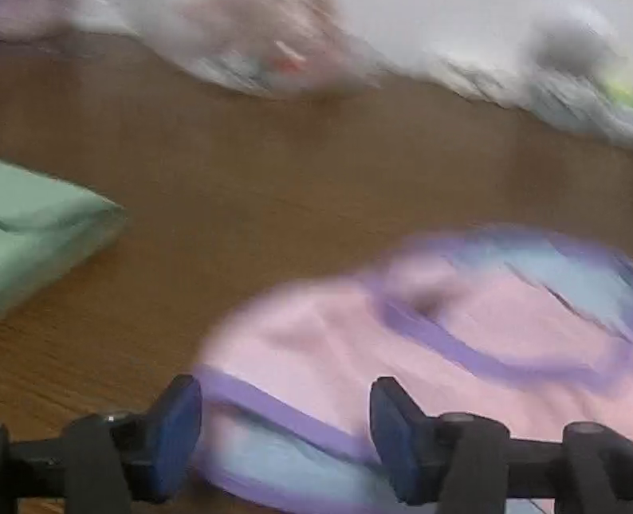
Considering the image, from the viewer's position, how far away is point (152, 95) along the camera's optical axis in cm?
48.9

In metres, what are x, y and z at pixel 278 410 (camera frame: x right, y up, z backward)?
(-0.013, -0.053, -0.201)

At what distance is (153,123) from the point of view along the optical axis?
434 millimetres

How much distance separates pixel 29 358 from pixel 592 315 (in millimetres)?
274

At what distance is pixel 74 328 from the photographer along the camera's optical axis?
0.800ft

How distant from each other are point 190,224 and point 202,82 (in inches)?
9.97

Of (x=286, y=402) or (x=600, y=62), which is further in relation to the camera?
(x=600, y=62)

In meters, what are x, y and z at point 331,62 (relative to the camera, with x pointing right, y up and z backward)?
(0.015, 0.179, -0.525)

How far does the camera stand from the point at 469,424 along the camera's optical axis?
0.365 feet

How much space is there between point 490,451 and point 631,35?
641 mm

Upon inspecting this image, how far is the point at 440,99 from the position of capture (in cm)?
57.6

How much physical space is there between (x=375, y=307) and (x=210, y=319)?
7.5 centimetres

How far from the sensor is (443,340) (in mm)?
251

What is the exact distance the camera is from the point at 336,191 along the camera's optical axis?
378mm

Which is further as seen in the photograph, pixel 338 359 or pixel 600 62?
pixel 600 62

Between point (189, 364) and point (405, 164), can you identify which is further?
point (405, 164)

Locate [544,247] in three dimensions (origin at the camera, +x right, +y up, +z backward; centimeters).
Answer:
(13.9, 0.6, -34.1)

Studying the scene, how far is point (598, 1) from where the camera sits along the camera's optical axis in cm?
56.1

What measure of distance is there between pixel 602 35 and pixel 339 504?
53.6 centimetres

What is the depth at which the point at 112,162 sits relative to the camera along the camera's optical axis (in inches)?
14.80

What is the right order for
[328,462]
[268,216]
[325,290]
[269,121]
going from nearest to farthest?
[328,462] < [325,290] < [268,216] < [269,121]

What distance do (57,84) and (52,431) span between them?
0.397 metres

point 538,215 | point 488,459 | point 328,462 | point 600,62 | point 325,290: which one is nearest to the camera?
point 488,459
